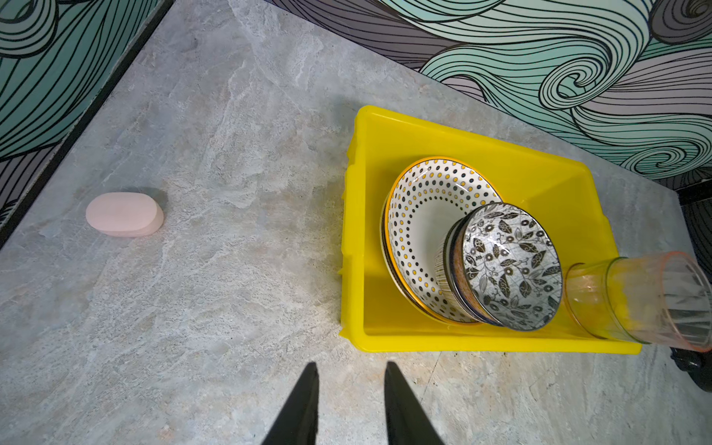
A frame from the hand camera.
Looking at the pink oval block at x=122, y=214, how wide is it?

About 4.3 cm.

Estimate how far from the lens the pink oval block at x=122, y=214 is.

About 25.1 cm.

